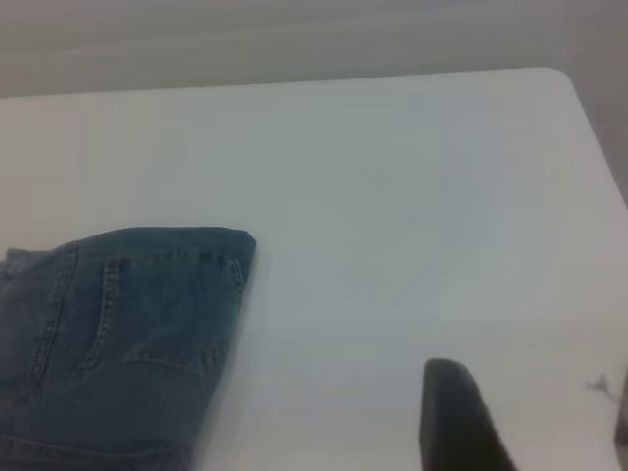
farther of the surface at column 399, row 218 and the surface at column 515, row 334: the surface at column 399, row 218
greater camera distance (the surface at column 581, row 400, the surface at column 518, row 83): the surface at column 518, row 83
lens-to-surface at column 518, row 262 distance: 53.7 centimeters
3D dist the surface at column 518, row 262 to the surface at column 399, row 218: 11.6 centimeters
